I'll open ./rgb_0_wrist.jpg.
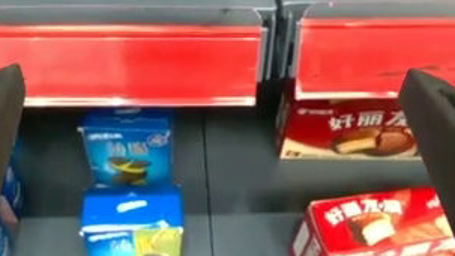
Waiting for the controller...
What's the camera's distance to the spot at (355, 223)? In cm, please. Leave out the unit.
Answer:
50.1
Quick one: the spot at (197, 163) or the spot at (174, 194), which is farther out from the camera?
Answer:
spot at (197, 163)
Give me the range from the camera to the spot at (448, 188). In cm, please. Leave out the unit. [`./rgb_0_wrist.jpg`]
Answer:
10.7
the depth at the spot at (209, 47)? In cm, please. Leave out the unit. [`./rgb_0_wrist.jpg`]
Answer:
22.3
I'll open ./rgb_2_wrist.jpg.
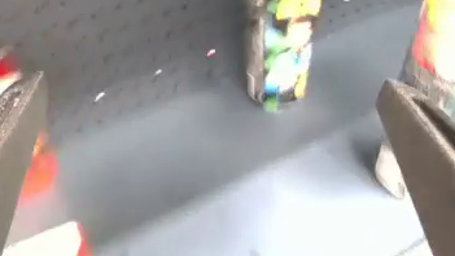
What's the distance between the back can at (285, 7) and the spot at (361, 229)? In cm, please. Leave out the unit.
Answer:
22.0
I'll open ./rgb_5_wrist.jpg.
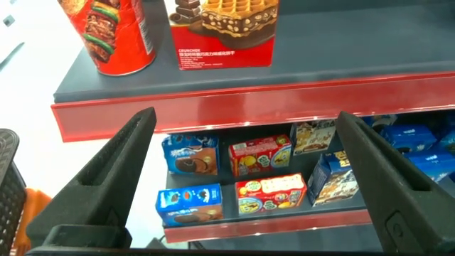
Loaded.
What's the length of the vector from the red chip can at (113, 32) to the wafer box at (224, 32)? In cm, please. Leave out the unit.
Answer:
10.0
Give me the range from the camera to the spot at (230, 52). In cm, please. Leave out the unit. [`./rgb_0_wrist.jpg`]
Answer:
22.5
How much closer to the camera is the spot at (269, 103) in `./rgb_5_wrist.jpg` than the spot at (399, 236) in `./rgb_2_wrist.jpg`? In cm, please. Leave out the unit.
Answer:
16.8
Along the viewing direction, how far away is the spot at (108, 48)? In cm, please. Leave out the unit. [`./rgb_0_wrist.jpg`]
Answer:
21.8
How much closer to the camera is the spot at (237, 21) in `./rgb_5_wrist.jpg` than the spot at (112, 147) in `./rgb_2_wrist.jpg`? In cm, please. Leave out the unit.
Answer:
26.1
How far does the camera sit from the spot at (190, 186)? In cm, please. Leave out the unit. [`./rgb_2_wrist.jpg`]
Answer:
43.0
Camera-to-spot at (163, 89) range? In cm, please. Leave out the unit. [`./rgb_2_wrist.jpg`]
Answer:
50.6
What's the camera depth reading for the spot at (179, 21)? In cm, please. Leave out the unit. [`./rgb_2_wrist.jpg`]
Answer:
46.1
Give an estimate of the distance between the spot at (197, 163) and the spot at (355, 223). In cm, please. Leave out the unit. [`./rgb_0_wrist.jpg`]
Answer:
22.9
